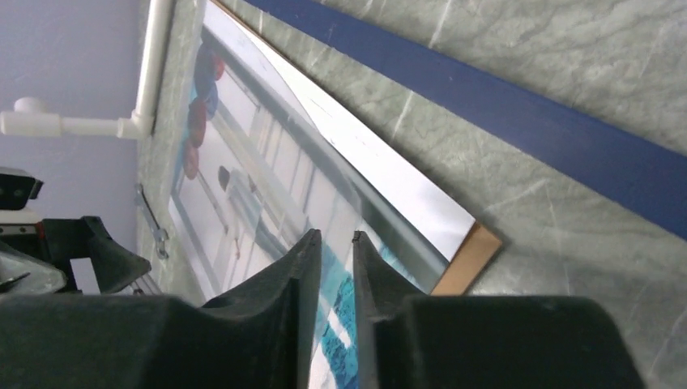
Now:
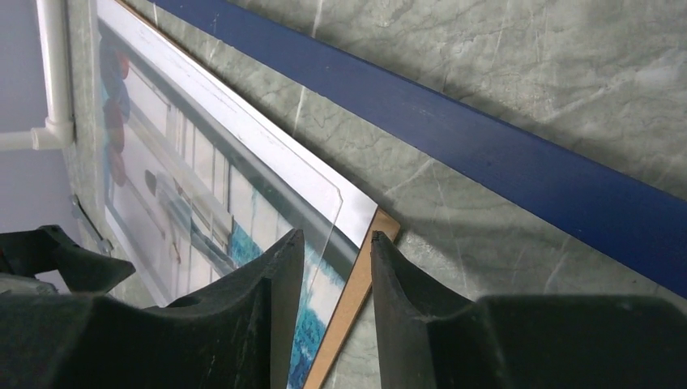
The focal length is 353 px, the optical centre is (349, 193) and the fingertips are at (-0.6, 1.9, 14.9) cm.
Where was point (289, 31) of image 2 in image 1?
[412, 42]
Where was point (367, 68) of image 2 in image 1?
[496, 81]
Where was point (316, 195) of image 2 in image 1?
[406, 204]
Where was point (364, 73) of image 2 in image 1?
[492, 86]
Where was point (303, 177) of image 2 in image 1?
[394, 185]
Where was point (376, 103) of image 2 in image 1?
[501, 115]
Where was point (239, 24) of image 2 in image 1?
[357, 34]
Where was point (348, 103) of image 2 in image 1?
[469, 113]
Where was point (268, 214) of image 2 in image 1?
[349, 218]
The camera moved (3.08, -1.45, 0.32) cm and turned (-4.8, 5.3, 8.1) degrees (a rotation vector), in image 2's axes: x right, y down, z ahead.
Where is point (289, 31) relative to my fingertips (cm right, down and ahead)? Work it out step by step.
Match in image 1: (412, 42)
Lens distortion: small
Without the rotation = (412, 42) rotated by (4.8, -5.3, -8.1) degrees = (356, 2)
Parallax in x = 356 - 289 = 67 px
Pixels from centre = 356 - 349 = 7 px
Depth = (focal length * move right - pixels from centre * move ahead) / parallax = (353 * 3.08 - 7 * 0.32) / 67 = (1087.24 - 2.24) / 67 = 1085 / 67 = 16.2 cm
Right of the camera = (x - centre x) * depth / focal length = (289 - 349) * 16.2 / 353 = -2.8 cm
Down from the camera = (y - centre y) * depth / focal length = (31 - 193) * 16.2 / 353 = -7.4 cm
Offset = (right, down, depth) - fingertips = (-2.8, -7.4, 16.2) - (-0.6, 1.9, 14.9) = (-2.2, -9.3, 1.3) cm
Would the fingertips close on that exact spot? no
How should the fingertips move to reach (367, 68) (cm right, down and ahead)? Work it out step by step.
Match in image 1: (496, 81)
Lens distortion: small
Without the rotation = (496, 81) rotated by (4.8, -5.3, -8.1) degrees = (444, 34)
Parallax in x = 444 - 367 = 77 px
Pixels from centre = 444 - 349 = 95 px
Depth = (focal length * move right - pixels from centre * move ahead) / parallax = (353 * 3.08 - 95 * 0.32) / 77 = (1087.24 - 30.4) / 77 = 1056.84 / 77 = 13.7 cm
Right of the camera = (x - centre x) * depth / focal length = (367 - 349) * 13.7 / 353 = 0.7 cm
Down from the camera = (y - centre y) * depth / focal length = (68 - 193) * 13.7 / 353 = -4.9 cm
Offset = (right, down, depth) - fingertips = (0.7, -4.9, 13.7) - (-0.6, 1.9, 14.9) = (1.3, -6.8, -1.2) cm
Would the fingertips close on that exact spot? no
